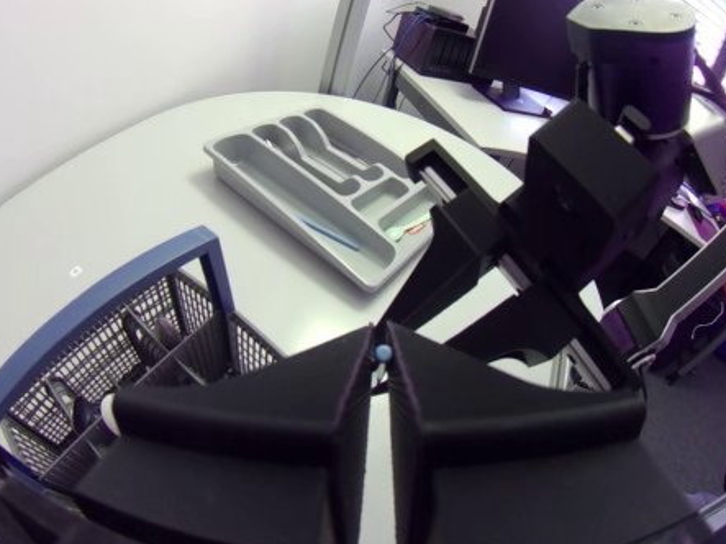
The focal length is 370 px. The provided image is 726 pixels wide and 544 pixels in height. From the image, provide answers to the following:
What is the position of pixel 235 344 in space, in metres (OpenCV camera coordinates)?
(-0.112, 0.065, 0.310)

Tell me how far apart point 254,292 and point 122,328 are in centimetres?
18.9

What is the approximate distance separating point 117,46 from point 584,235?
773 mm

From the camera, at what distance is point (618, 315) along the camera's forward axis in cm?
33.9

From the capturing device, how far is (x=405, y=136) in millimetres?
816

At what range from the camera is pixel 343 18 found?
0.76 metres

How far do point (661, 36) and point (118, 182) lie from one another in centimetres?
67.5

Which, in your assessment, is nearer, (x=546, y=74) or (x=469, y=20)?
(x=546, y=74)

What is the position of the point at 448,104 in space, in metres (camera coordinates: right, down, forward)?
(0.266, -0.525, 1.059)

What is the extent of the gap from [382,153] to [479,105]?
0.69m

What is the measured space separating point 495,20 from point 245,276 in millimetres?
1068

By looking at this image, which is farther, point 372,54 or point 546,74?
point 372,54

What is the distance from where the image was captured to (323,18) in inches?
39.64

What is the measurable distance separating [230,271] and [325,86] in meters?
0.67

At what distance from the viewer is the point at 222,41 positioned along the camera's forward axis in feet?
2.37

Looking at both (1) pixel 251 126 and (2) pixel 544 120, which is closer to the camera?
(1) pixel 251 126

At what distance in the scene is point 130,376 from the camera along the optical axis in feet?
0.97

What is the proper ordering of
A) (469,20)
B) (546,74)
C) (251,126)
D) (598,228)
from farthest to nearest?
1. (469,20)
2. (546,74)
3. (251,126)
4. (598,228)

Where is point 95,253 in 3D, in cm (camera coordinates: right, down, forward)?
(-36.7, -1.7, 41.4)

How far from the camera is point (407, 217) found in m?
0.60

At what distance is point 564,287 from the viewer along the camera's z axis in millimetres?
140

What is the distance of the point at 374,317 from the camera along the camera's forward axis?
46.4 cm

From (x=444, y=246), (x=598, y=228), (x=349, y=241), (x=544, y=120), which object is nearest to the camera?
(x=598, y=228)
